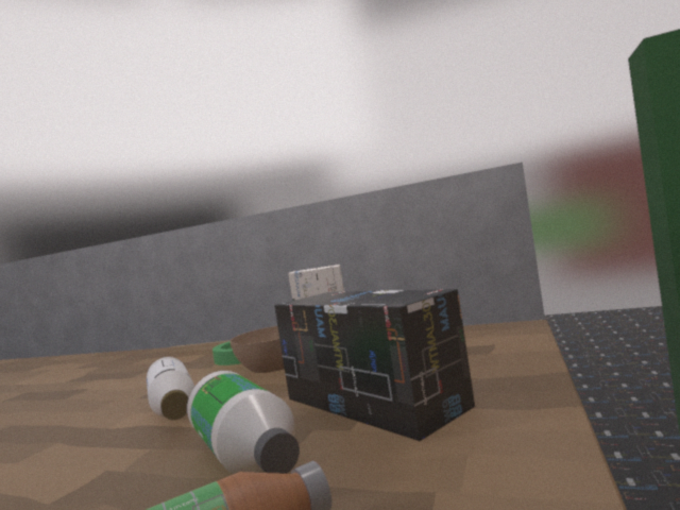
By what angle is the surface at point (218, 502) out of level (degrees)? 27 degrees
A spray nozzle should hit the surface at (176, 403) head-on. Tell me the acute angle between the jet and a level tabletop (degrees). 0 degrees
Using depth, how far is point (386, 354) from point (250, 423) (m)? 0.13 m
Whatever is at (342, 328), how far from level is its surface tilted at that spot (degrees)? 90 degrees
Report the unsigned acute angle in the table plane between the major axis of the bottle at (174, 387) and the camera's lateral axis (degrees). 65 degrees
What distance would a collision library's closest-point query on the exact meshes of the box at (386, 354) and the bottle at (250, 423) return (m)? 0.06 m
